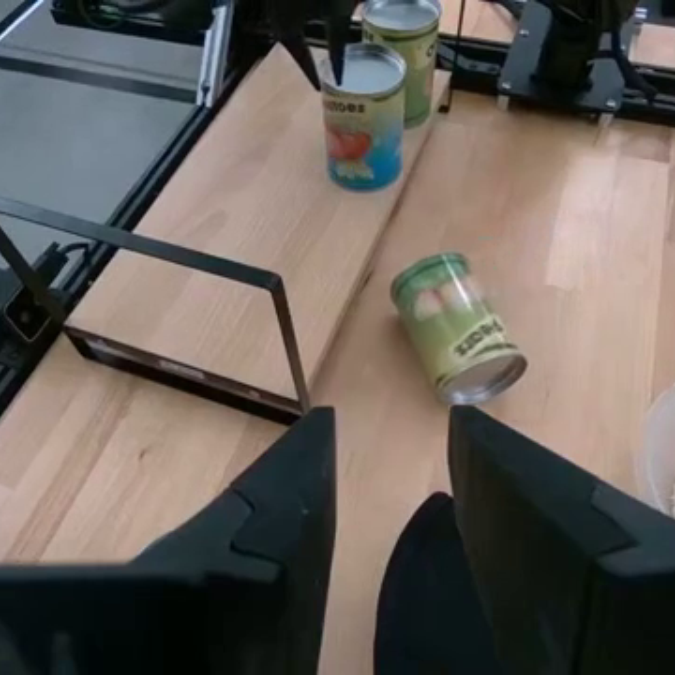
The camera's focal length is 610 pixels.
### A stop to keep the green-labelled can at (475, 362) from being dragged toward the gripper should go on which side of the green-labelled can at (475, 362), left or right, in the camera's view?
Left.

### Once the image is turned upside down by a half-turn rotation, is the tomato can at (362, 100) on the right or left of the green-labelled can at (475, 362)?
Right.

